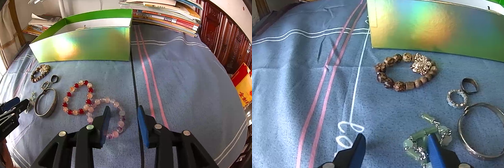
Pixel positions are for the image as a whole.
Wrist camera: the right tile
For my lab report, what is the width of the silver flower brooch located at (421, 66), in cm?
About 2.1 centimeters across.
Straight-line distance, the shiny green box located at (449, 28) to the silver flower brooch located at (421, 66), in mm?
Close to 60 millimeters.
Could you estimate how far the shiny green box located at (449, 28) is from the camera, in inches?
It's roughly 6.7 inches from the lens.
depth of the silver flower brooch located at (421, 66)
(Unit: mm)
Approximately 175 millimeters.
